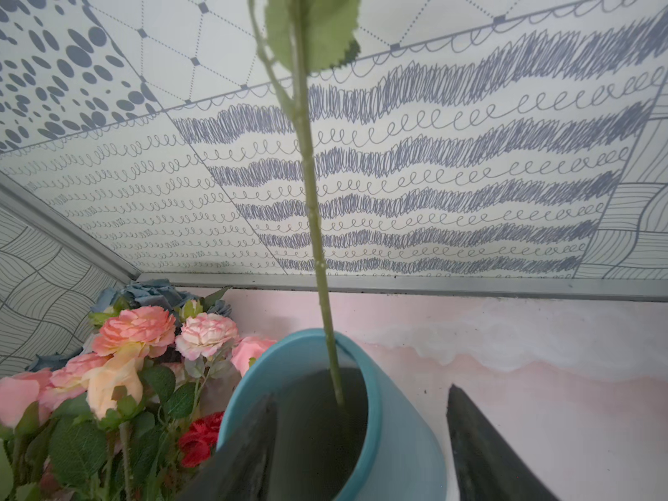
Looking from the camera, should the label 'the red carnation is on the left of the blue vase' be rejected?
=> no
After turning the image 90 degrees clockwise, is the blue vase below or above the shorter pink rose @ (252, 347)?
=> below
Splitting the image down the middle and listing items per half, on which half's list, right or left, does the red carnation appear?
=> left
In a top-to-bottom list of what's in the photo, would the shorter pink rose @ (252, 347) be placed ahead of the red carnation?
=> yes
Suppose a radar at the camera lens pinged once. Would the echo off the shorter pink rose @ (252, 347) arrive before the echo off the blue vase?
=> no
